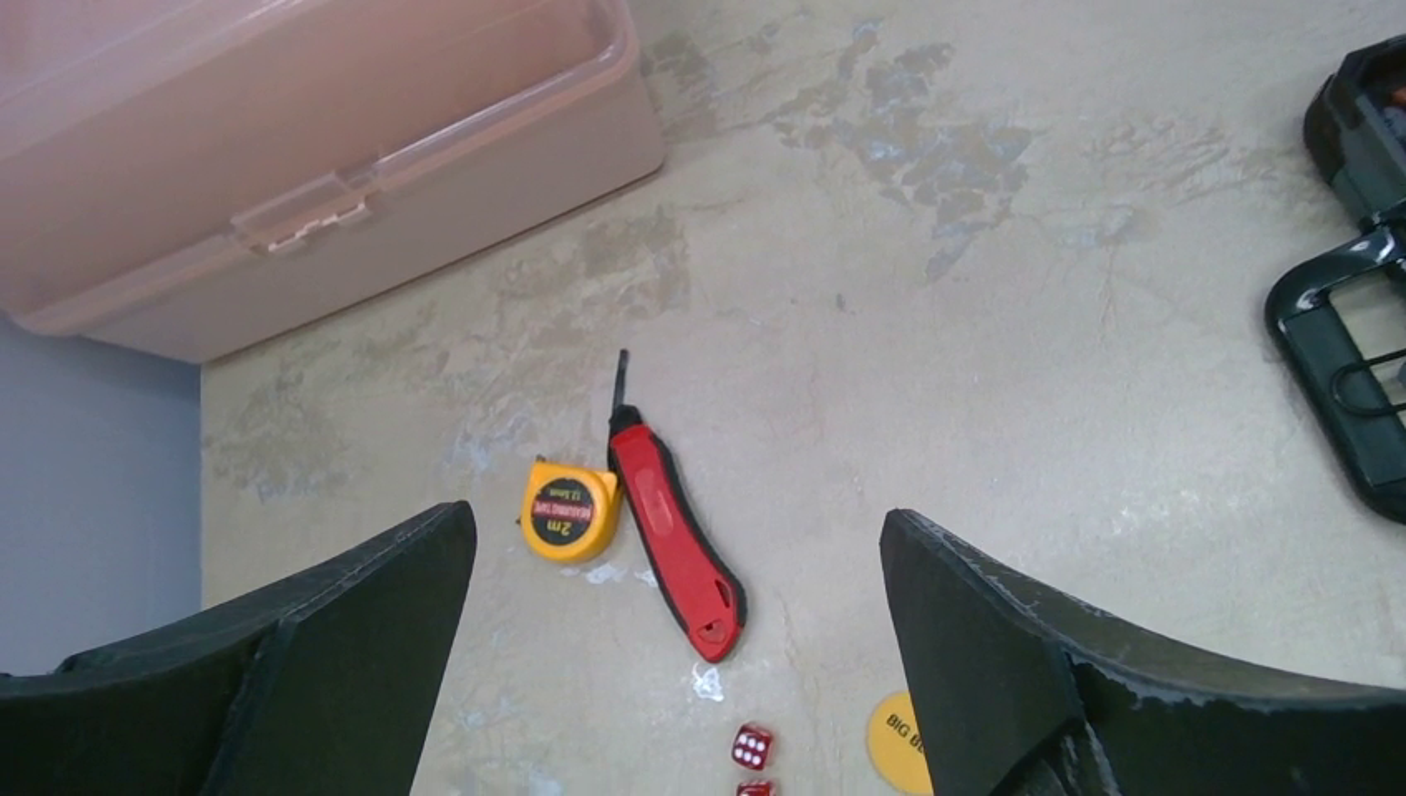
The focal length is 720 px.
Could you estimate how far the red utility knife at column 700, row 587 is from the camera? Close to 387 mm.
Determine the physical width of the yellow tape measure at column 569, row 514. That'd be about 58 mm.
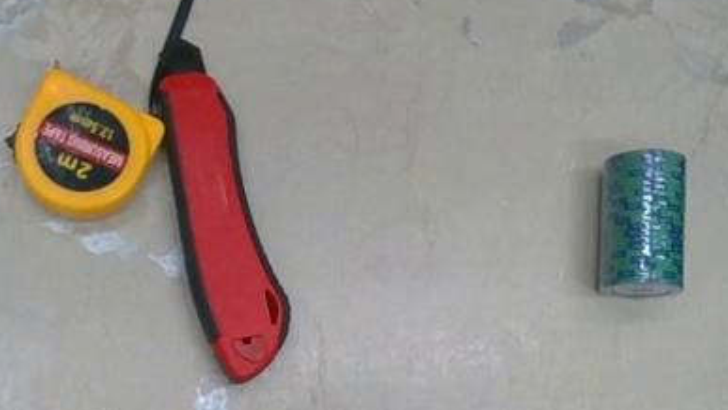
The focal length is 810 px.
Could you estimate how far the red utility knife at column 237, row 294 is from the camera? Close to 360 mm.
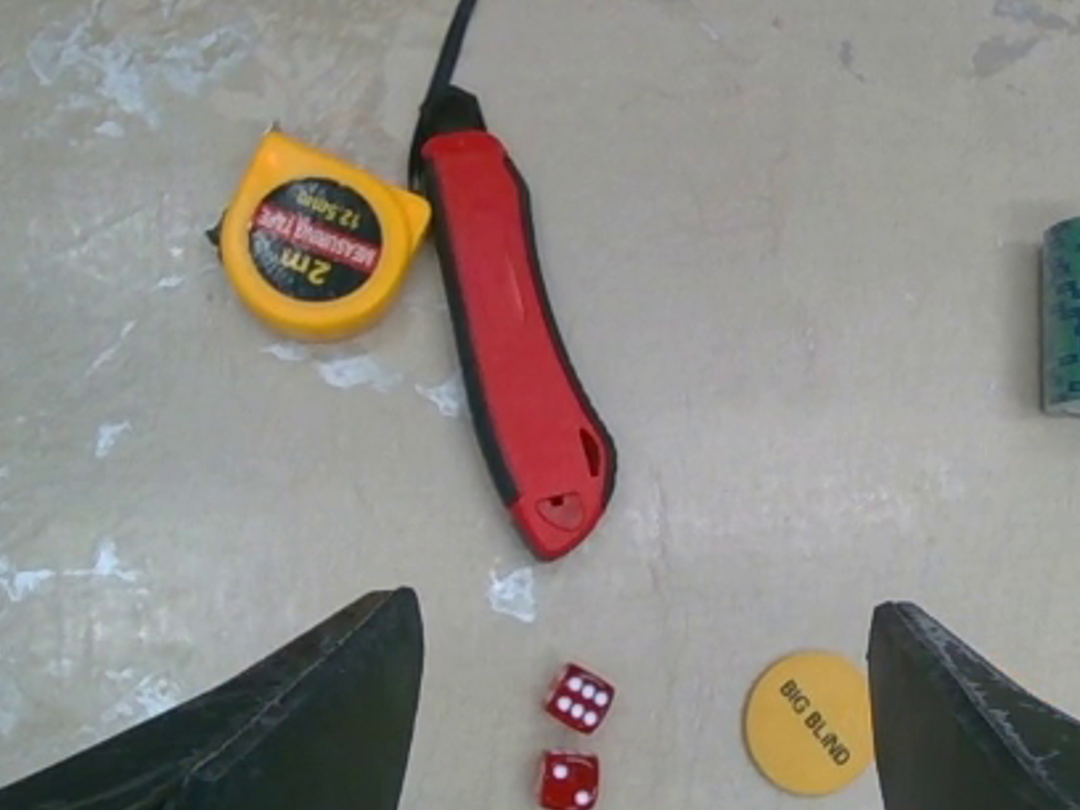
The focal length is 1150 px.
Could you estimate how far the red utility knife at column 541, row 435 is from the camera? Close to 363 mm.
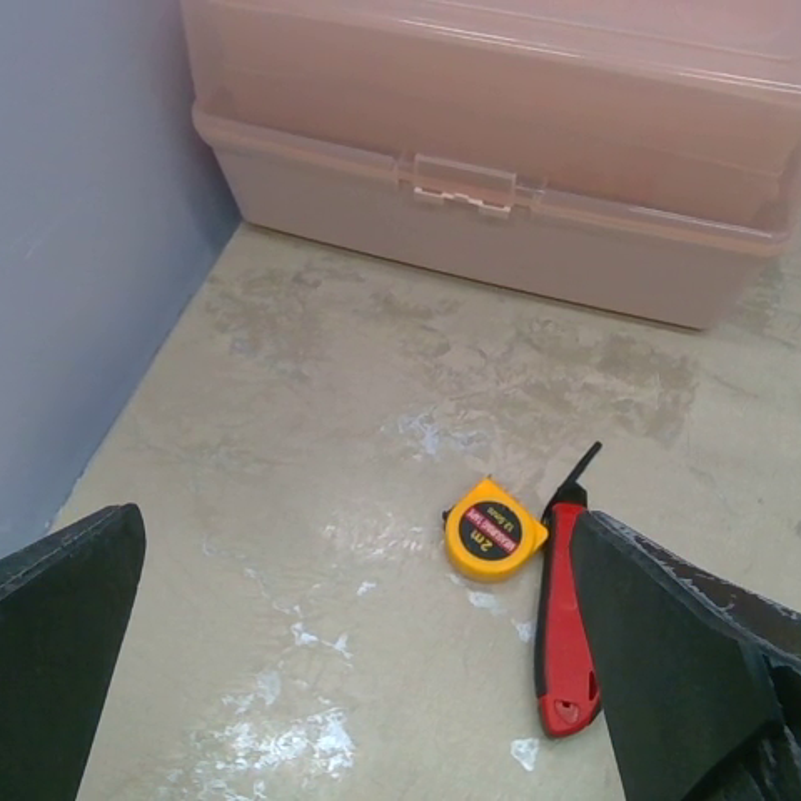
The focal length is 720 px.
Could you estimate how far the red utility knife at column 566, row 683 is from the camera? Close to 410 mm.
